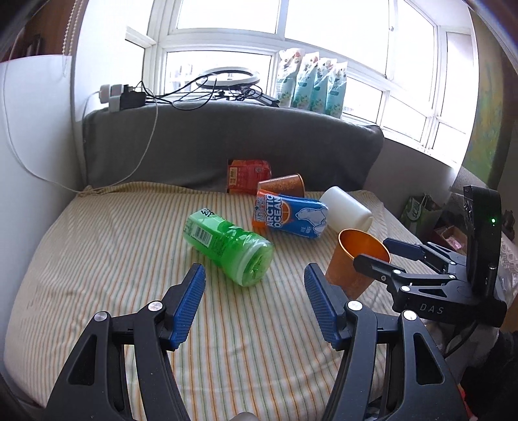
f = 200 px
To hold on to the cup for as long as possible while panning, which way should the camera go, left or right? Return JSON.
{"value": "right"}
If the cup got shoved away from the green bottle at (226, 245), would it move to the right from the camera's view? Return JSON.
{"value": "yes"}
